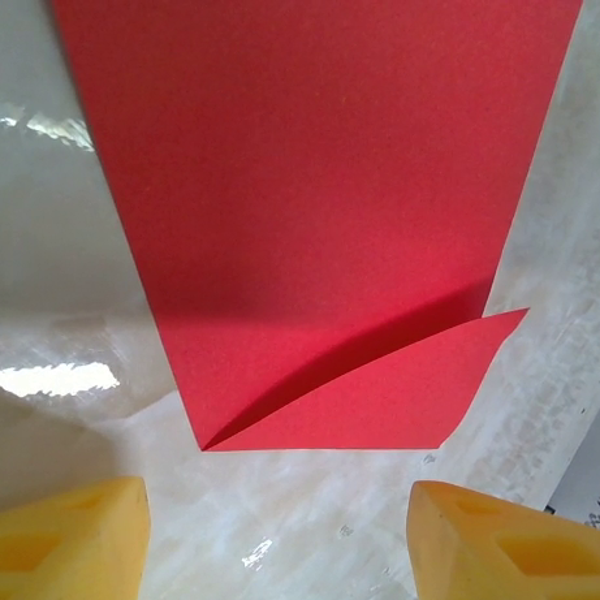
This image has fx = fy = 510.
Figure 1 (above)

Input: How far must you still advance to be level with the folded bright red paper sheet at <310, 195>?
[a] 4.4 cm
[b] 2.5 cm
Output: [b] 2.5 cm
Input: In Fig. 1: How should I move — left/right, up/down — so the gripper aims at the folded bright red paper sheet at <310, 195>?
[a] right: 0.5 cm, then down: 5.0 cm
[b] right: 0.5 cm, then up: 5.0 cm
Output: [b] right: 0.5 cm, then up: 5.0 cm
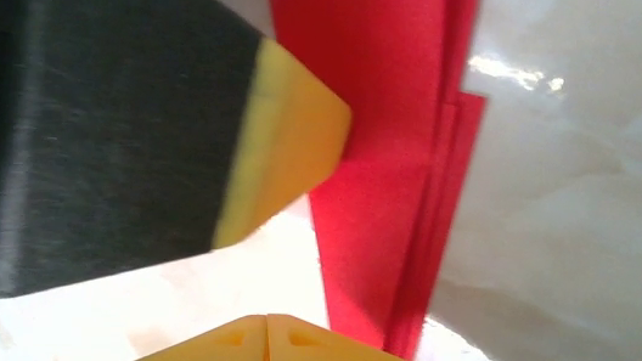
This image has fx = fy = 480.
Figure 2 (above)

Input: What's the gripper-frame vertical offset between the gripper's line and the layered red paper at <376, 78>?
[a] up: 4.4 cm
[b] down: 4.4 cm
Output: [a] up: 4.4 cm
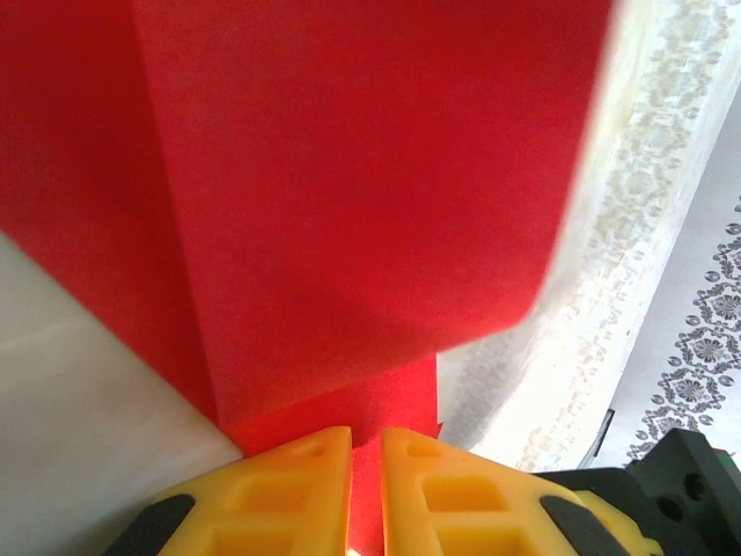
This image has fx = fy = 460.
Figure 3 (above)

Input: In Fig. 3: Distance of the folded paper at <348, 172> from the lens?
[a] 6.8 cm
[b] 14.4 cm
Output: [a] 6.8 cm
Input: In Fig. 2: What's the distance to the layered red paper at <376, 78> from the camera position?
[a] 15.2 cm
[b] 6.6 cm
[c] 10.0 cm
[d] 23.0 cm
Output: [c] 10.0 cm
